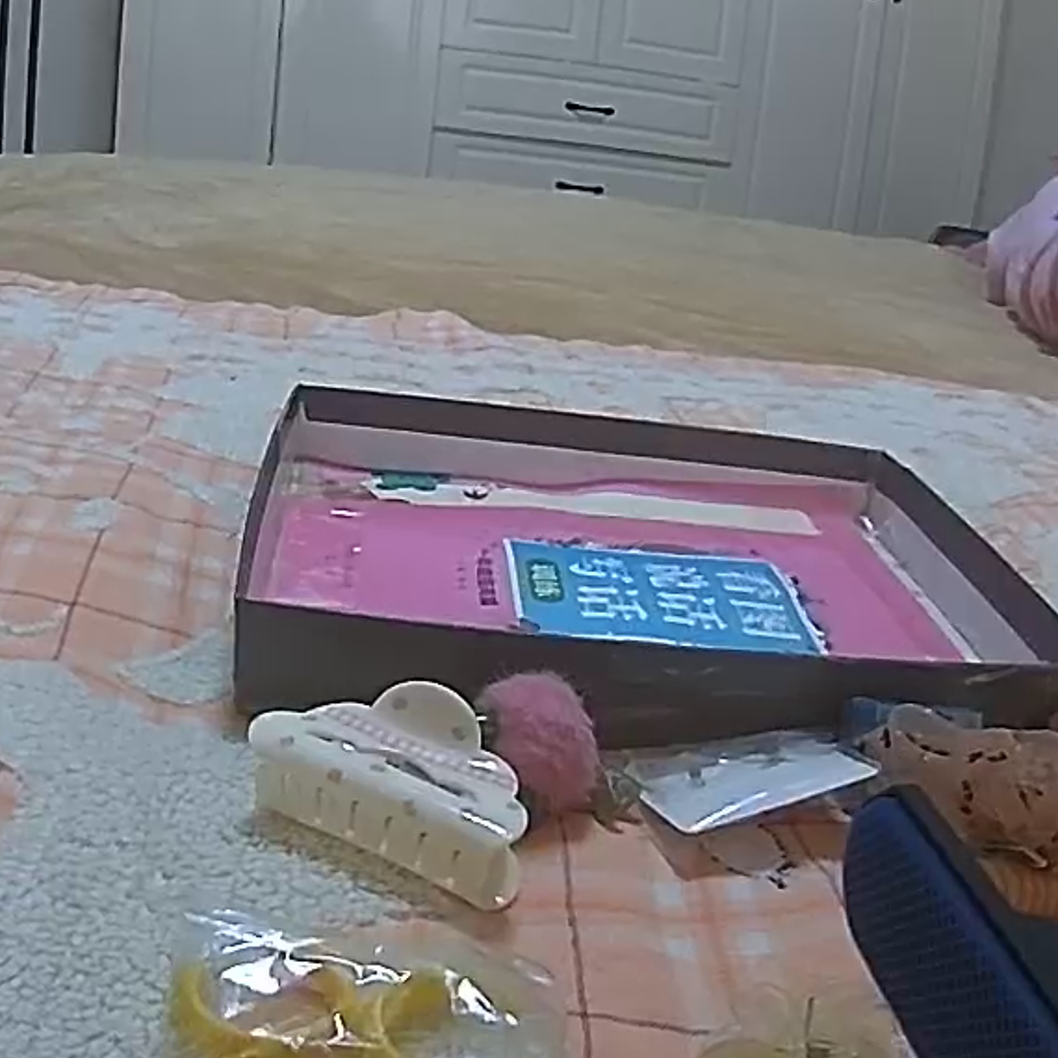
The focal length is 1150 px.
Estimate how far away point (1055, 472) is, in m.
0.653
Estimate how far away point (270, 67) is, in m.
2.751
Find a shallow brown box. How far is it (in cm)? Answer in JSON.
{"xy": [1025, 669], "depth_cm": 34.0}
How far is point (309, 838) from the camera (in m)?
0.290
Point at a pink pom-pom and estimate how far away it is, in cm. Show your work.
Location: (541, 719)
Edge pixels: (521, 674), (571, 810)
Size in the image = √((571 − 521)² + (810 − 674)²) = 145 px
Real size ≈ 4.0 cm
Distance = focal length × real size ÷ size in the image = 1150 × 4.0 ÷ 145 = 31.7 cm
